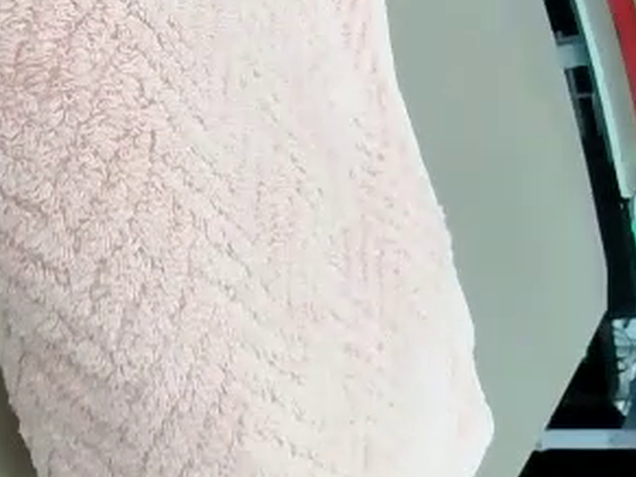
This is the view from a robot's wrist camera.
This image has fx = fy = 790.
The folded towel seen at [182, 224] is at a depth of 174 millimetres.
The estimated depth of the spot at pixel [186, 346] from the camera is 170 millimetres.
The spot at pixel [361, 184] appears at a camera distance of 247 millimetres.
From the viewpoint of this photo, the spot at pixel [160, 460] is 167 millimetres away.
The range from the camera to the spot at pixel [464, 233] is 474 millimetres.
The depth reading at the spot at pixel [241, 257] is 189 millimetres.
